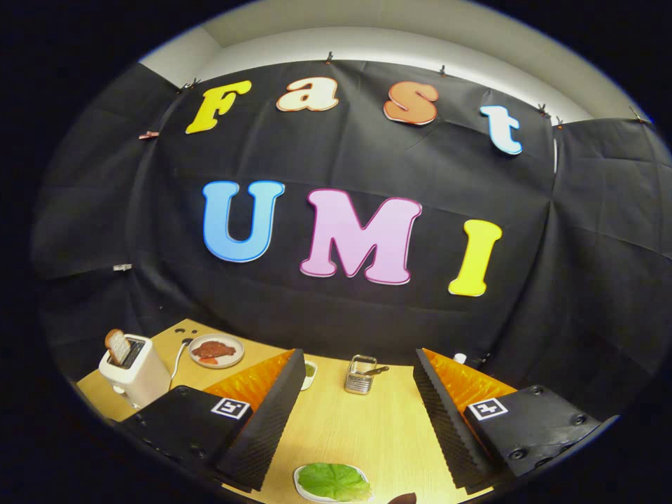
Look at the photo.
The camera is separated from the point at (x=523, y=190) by 61.3 centimeters.
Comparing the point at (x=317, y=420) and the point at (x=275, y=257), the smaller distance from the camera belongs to the point at (x=317, y=420).
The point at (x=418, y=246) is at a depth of 69.3 centimeters.
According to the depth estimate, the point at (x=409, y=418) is 40.3 centimeters from the camera.
